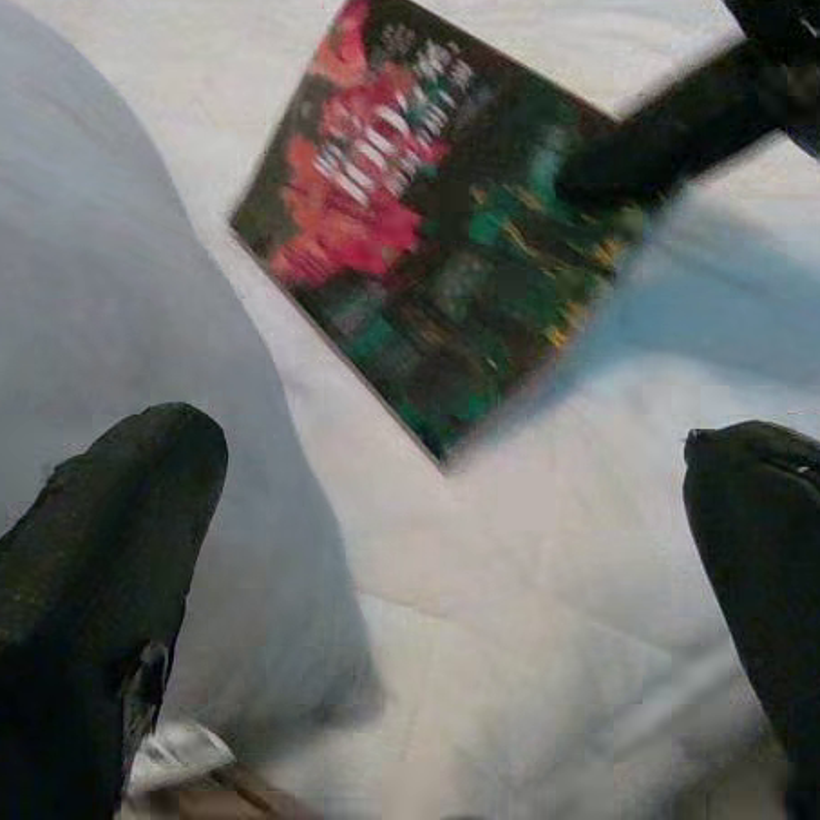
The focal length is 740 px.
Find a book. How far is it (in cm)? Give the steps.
Pixel: (404, 212)
Opposite edges: (350, 362), (522, 66)
Size in the image = √((522 - 350)² + (362 - 66)²) = 342 px
Physical size ≈ 14.4 cm
Depth = focal length × physical size / size in the image = 740 × 14.4 / 342 = 31.2 cm
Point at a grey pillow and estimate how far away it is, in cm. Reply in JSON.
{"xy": [13, 290], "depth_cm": 20.2}
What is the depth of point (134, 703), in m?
0.076
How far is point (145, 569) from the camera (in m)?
0.076
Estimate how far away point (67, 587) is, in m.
0.063
